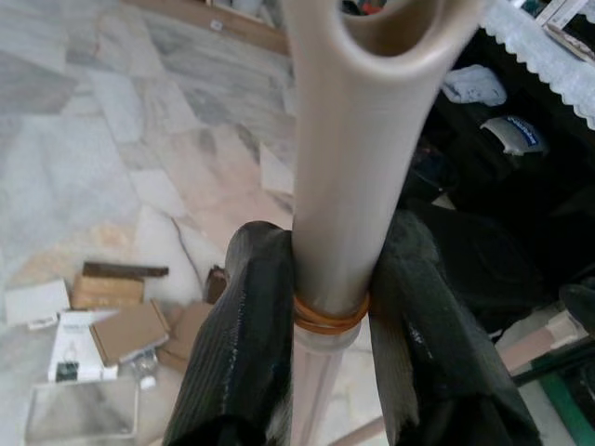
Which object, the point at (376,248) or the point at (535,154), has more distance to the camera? point at (535,154)
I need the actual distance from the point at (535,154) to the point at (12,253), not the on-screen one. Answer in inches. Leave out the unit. 59.4
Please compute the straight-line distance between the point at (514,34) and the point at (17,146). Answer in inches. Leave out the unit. 63.4
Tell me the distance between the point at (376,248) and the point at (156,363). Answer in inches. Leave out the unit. 30.7
